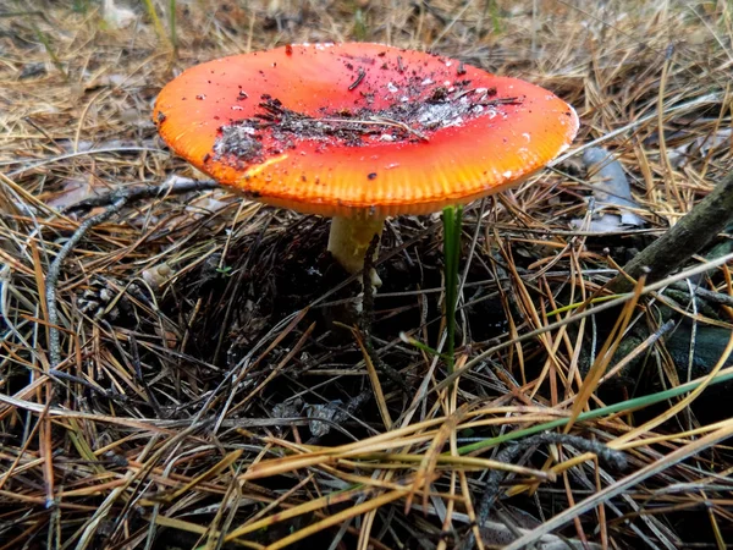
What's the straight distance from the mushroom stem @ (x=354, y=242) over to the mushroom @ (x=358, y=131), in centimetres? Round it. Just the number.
4
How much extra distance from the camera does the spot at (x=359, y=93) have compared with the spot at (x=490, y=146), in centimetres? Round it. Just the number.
5
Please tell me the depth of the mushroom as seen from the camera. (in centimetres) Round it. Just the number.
18
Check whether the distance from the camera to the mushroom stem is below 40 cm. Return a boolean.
True
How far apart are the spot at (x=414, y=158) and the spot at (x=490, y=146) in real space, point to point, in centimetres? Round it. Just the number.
2
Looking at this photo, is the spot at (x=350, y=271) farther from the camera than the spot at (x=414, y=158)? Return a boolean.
True
